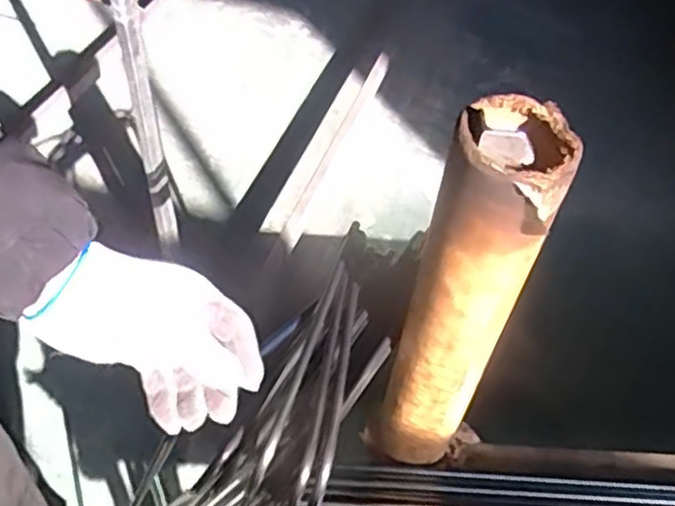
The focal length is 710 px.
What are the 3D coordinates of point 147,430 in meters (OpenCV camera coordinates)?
(-0.383, 0.359, 1.441)

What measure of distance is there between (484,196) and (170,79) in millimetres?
2401

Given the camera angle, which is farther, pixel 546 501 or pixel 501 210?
pixel 546 501

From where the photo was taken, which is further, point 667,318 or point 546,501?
point 667,318

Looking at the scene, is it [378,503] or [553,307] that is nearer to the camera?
[378,503]

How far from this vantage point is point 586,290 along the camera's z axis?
1944mm

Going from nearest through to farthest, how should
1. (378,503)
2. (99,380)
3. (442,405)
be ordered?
(442,405), (378,503), (99,380)

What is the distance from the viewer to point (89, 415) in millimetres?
1447

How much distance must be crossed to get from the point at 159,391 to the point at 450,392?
272 millimetres

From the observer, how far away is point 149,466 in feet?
4.650

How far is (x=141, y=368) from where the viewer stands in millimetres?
543

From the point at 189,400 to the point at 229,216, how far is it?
1.377 meters

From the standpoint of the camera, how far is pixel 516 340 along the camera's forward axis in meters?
1.756

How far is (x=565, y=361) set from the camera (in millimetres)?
1969

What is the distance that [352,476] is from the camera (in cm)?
78.4

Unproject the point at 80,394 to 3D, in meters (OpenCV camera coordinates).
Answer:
(-0.525, 0.290, 1.461)

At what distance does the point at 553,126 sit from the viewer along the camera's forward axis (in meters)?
0.487

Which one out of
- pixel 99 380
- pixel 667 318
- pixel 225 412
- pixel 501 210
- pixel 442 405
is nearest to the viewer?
pixel 501 210

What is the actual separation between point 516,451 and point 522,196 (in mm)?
485

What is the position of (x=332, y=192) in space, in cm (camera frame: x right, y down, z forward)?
(-1.3, -16.8, 195.3)

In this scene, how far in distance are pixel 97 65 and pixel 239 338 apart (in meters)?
1.716

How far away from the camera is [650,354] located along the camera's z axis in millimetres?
1879

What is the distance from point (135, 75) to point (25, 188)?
80.3cm
